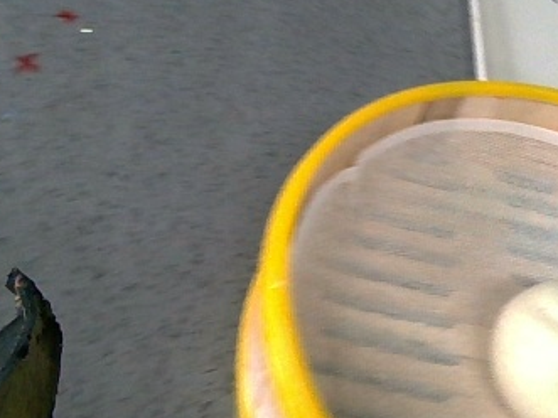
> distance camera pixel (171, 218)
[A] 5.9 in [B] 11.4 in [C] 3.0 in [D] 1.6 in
[B]
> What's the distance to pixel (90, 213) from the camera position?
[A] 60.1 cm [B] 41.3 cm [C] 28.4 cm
[C]
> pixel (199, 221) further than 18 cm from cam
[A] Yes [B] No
[A]
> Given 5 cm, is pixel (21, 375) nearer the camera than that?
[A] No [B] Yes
[A]
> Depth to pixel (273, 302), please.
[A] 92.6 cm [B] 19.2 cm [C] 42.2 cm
[B]
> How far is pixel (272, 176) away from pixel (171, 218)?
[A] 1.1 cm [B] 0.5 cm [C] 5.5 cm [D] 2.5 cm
[C]
